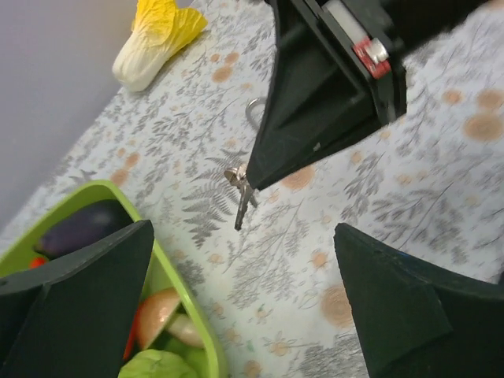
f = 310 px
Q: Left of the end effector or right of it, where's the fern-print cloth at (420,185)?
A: right
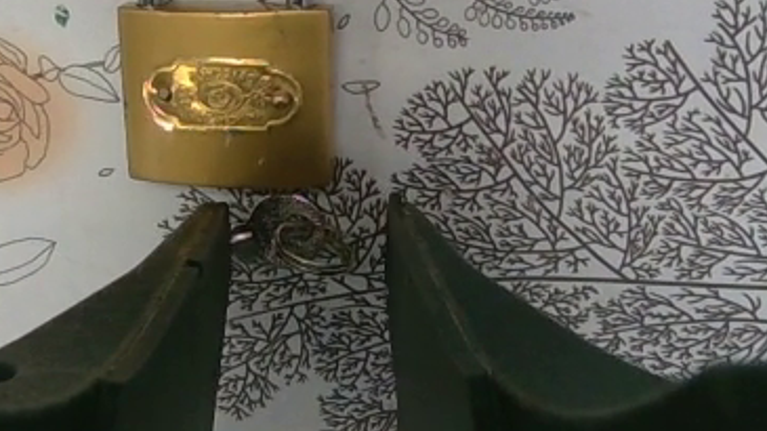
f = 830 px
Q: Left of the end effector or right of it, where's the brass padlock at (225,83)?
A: left
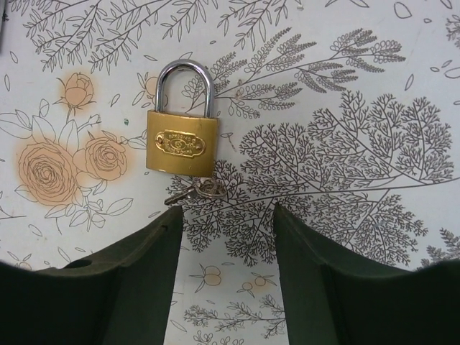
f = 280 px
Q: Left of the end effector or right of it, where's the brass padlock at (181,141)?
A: left
